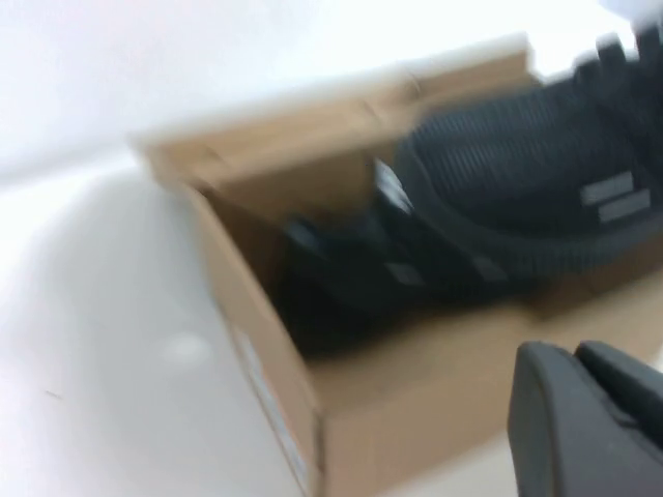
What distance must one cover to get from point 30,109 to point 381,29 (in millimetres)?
401

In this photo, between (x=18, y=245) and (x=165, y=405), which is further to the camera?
(x=18, y=245)

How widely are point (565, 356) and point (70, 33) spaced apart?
1.955 feet

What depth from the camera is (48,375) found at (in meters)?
0.492

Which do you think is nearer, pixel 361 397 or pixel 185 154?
pixel 361 397

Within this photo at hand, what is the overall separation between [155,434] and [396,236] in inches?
9.11

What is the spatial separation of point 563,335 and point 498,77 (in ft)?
0.976

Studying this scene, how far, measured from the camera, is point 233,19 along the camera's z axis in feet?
2.132

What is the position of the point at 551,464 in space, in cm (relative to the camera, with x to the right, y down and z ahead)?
(2.5, 2.3, 7.1)

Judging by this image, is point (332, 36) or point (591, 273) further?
point (332, 36)

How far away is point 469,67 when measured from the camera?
60.9 cm

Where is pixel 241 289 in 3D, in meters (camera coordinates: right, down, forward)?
(-0.054, 0.017, 0.395)

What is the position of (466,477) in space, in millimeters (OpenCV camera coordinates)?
(96, 149, 436)

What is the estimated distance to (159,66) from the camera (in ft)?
2.122

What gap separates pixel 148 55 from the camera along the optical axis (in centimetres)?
63.3

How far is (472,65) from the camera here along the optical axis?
1.987ft

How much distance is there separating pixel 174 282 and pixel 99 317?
0.069m

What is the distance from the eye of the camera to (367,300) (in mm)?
484

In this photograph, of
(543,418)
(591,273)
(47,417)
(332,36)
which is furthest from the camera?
(332,36)

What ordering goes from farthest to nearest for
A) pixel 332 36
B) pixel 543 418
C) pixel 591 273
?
1. pixel 332 36
2. pixel 591 273
3. pixel 543 418

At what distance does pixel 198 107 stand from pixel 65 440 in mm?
393

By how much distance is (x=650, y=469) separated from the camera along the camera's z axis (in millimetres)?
72

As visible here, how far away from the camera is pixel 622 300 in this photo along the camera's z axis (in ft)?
1.289
